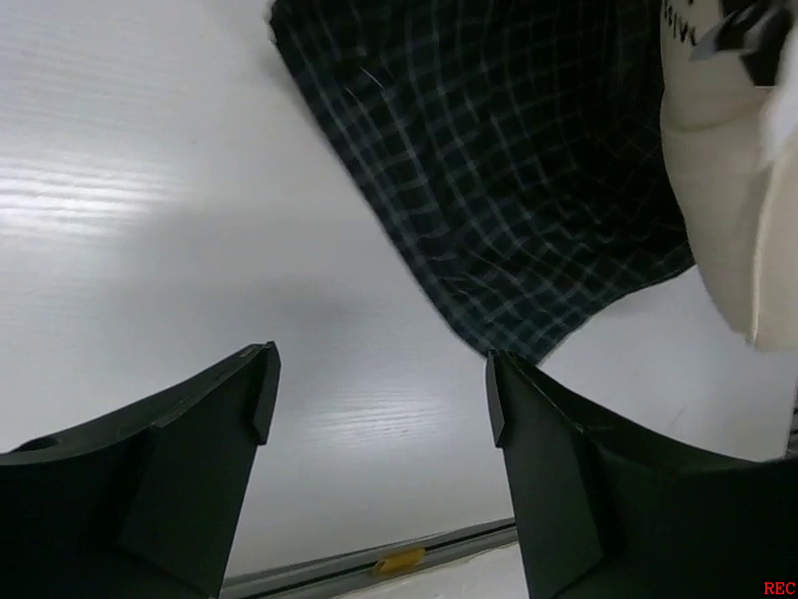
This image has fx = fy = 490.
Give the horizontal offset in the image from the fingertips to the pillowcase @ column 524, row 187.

Right 9.6cm.

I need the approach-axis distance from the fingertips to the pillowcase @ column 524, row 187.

Approximately 19.9cm.

